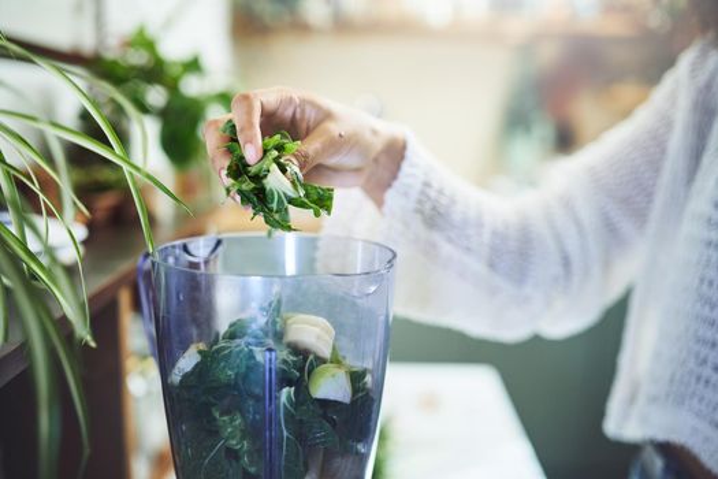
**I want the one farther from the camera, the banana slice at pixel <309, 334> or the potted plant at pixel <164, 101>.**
The potted plant

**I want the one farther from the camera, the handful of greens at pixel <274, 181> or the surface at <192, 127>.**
The surface at <192, 127>

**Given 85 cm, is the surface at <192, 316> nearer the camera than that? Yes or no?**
Yes

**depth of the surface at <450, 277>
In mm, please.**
964 mm

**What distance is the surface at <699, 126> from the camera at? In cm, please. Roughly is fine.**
99 cm

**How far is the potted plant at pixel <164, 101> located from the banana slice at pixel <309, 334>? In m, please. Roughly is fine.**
0.69 m

